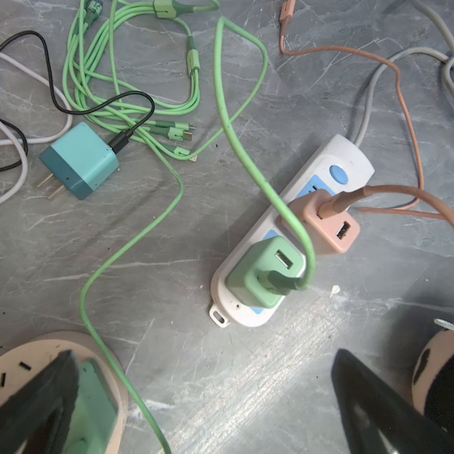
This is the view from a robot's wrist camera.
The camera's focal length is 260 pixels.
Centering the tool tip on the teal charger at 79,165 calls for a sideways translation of ten centimetres left.
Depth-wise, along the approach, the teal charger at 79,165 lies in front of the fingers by fourteen centimetres.
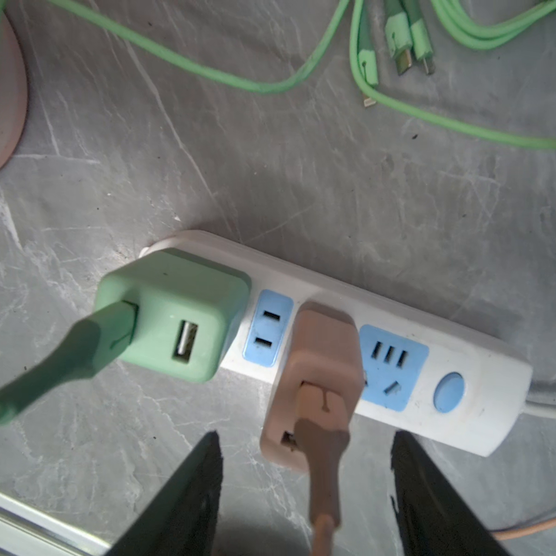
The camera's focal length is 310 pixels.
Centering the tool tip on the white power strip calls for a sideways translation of nine centimetres right.
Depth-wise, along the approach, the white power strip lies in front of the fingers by five centimetres.
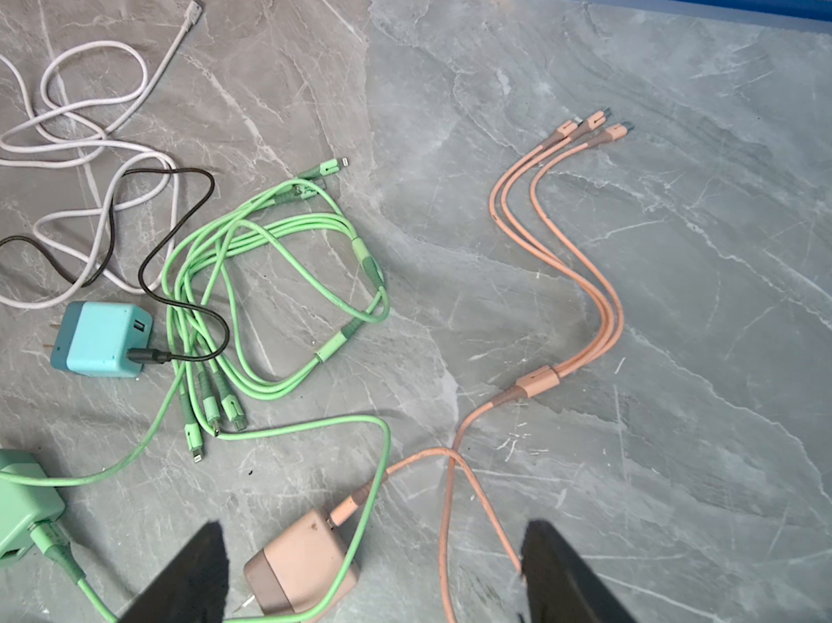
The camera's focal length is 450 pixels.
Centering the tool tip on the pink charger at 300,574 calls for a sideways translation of three centimetres left.
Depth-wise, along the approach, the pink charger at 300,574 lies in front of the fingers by eight centimetres.
